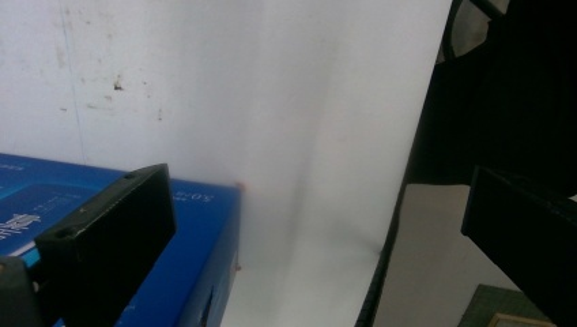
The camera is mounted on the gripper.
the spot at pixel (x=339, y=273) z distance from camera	12 in
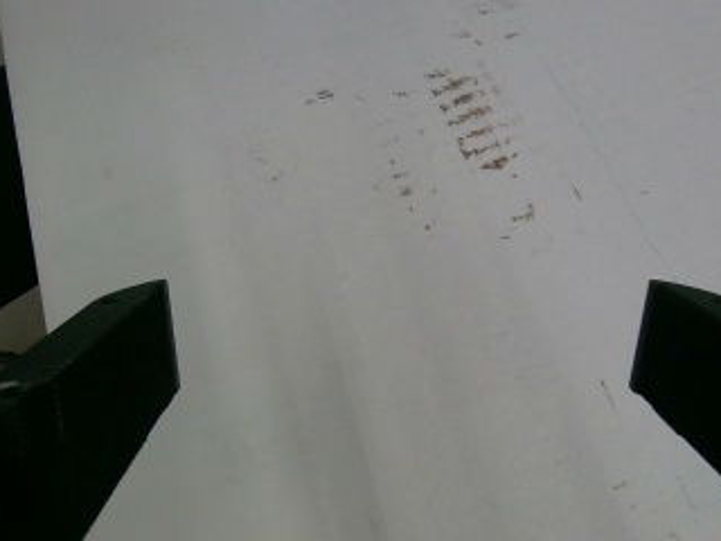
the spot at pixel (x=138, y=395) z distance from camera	3 in
